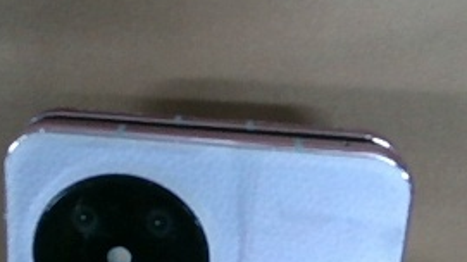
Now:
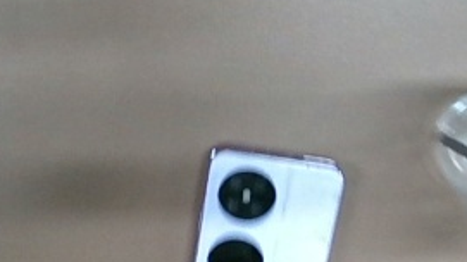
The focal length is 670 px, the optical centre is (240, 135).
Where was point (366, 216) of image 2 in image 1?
out of view
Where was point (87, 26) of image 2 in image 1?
out of view
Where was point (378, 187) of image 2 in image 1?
out of view
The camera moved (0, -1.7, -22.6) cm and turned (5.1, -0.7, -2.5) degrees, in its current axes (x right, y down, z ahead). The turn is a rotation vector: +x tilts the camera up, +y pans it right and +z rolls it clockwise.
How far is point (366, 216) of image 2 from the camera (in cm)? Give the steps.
Same point in image 1: out of view, so can't triangulate
Depth ≈ 38.5 cm
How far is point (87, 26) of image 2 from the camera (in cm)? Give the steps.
Same point in image 1: out of view, so can't triangulate
Depth ≈ 35.5 cm
